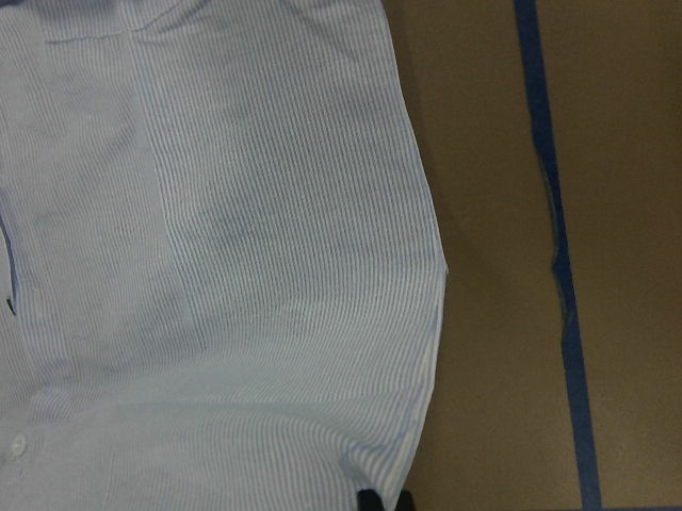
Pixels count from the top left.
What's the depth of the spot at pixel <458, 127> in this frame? Its depth is about 251 millimeters.
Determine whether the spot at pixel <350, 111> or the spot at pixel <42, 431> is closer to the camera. The spot at pixel <350, 111> is in front.
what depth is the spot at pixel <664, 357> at Estimated at 244 millimeters.
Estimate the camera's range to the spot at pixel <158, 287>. Roughly 294 millimeters.
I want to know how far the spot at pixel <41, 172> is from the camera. About 304 millimeters from the camera.
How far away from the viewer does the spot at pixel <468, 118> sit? Looks like 250 millimeters.
